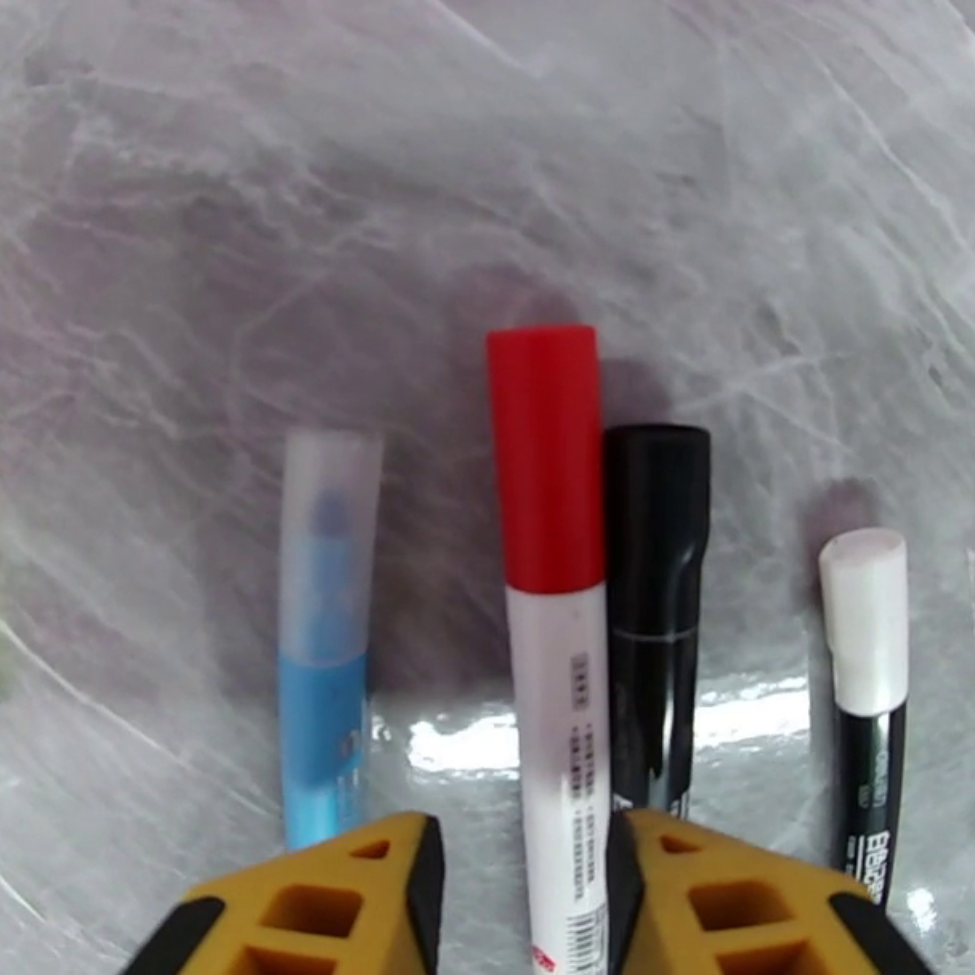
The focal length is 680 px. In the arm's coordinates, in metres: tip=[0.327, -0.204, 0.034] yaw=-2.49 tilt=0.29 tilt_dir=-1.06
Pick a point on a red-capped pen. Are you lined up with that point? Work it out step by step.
Red-capped pen: pixel (558, 674)
Where the gripper would land: (540, 782)
Error right in the picture ≈ 0.002 m
Error up in the picture ≈ 0.020 m
Picture right, in the arm's axes = (cos(yaw), sin(yaw)) = (cos(-2.49), sin(-2.49)) = (-0.795, -0.606)
Picture up, in the arm's axes = (-sin(yaw), cos(yaw)) = (0.606, -0.795)
Move = error right * picture right + error up * picture up = 0.002 * (-0.795, -0.606) + 0.020 * (0.606, -0.795) = (0.011, -0.017) m
Goal = tip + move = (0.327, -0.204) + (0.011, -0.017) = (0.338, -0.221) m
Length of the move = sqrt(0.011^2 + (-0.017)^2) = 0.02025 m
Lined up (within 0.02 m)? 0.02025 >= 0.02, so no
